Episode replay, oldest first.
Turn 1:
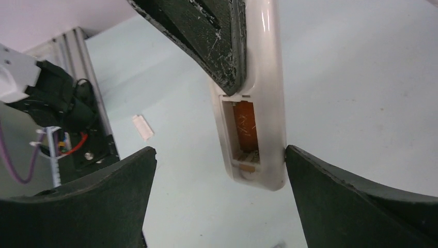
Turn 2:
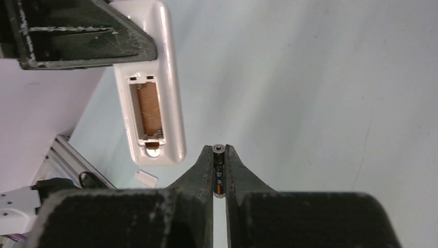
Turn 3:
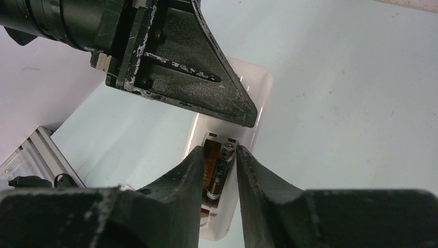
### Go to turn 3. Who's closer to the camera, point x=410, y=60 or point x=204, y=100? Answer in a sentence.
Depth-wise, of point x=410, y=60 and point x=204, y=100, the nearer is point x=204, y=100.

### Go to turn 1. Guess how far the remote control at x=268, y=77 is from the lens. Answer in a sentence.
The distance between the lens and the remote control at x=268, y=77 is 4.6 inches.

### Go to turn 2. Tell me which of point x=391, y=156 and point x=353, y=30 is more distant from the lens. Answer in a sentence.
Of point x=391, y=156 and point x=353, y=30, the more remote from the camera is point x=353, y=30.

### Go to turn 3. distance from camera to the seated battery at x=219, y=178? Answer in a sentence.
From where the picture was taken, the seated battery at x=219, y=178 is about 6.0 inches away.

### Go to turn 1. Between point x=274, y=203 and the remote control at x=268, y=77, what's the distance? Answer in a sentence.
The distance separating point x=274, y=203 and the remote control at x=268, y=77 is roughly 10.9 inches.

